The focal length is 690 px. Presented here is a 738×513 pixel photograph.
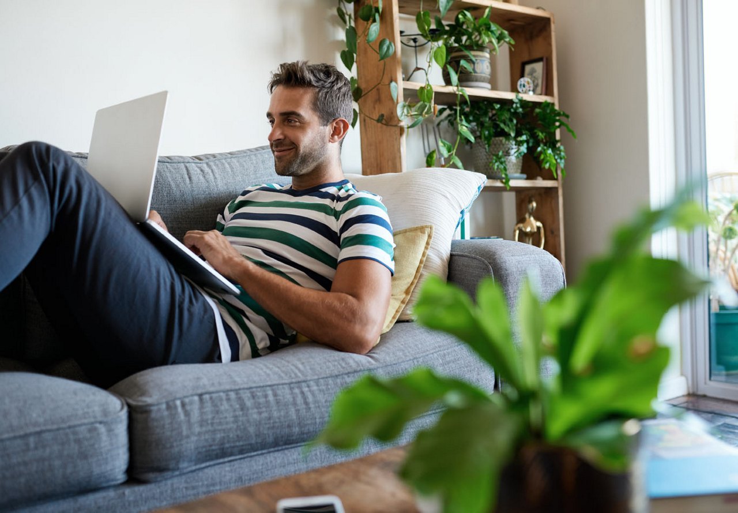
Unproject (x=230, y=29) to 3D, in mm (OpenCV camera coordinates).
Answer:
(-498, -820, 2482)

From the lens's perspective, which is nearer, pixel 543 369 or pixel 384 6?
pixel 543 369

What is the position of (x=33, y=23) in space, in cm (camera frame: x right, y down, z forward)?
(-102, -71, 210)

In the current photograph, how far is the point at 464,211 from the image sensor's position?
1.97 m

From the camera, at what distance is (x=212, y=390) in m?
1.18

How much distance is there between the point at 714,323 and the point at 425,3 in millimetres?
1753

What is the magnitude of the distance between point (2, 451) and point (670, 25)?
9.26 feet

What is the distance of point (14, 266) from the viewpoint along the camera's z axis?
1.15 metres

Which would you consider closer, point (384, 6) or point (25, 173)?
point (25, 173)

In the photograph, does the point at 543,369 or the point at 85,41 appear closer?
the point at 543,369

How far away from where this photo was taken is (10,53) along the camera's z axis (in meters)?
2.07

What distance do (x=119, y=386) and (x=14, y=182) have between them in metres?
0.39

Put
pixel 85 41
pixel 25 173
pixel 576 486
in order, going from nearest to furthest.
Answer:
pixel 576 486, pixel 25 173, pixel 85 41

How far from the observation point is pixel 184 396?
1149 millimetres

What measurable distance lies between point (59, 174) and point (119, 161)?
232mm

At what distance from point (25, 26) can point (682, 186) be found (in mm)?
2146

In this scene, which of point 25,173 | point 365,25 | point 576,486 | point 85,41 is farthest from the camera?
point 365,25

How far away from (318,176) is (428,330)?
1.86 ft

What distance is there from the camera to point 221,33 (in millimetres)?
2463

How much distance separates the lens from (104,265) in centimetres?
129

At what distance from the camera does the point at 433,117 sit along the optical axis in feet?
9.83

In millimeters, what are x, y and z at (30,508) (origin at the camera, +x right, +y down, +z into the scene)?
(-506, 375, 1027)

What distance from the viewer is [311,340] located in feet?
5.03
